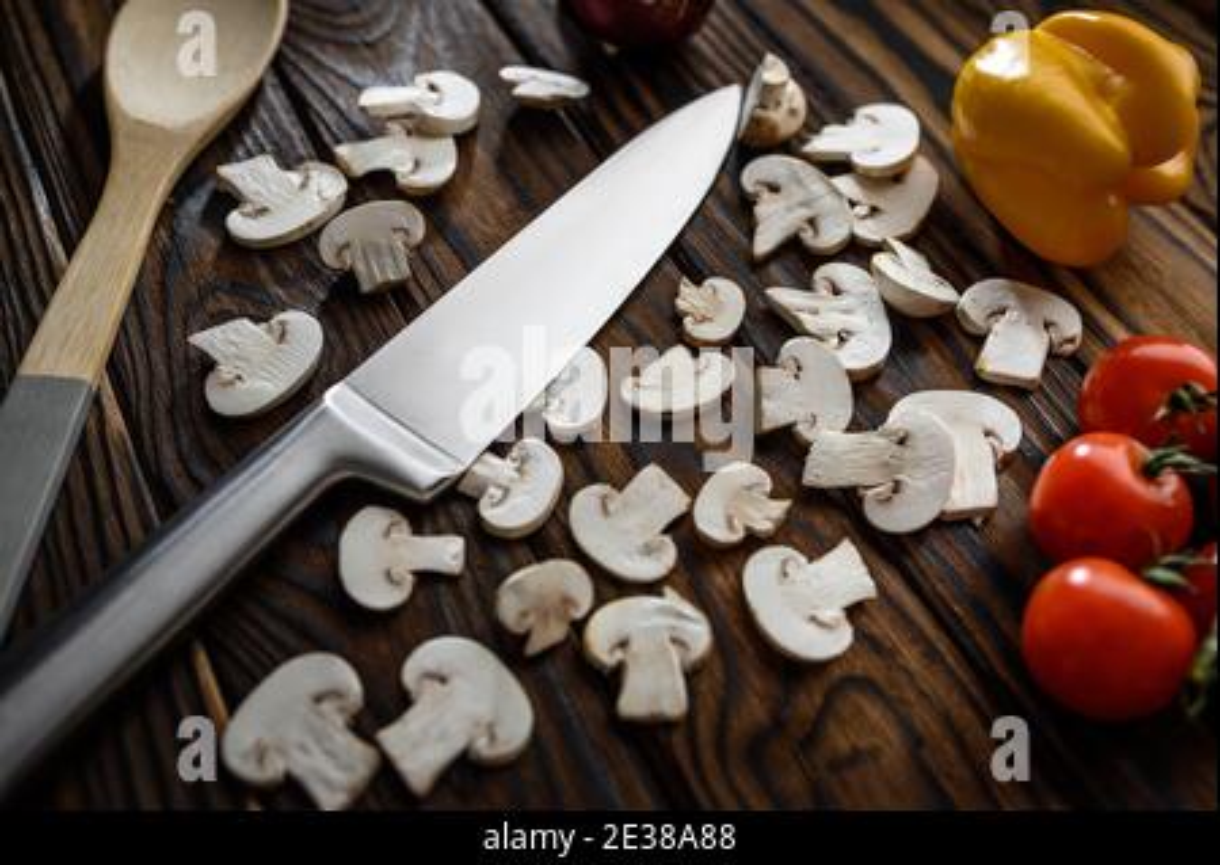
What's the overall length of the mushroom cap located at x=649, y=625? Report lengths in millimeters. Looks like 37 millimetres.
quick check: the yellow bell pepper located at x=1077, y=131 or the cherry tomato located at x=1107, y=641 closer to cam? I'd say the cherry tomato.
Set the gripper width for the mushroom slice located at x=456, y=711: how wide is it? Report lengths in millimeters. 42 millimetres, roughly.
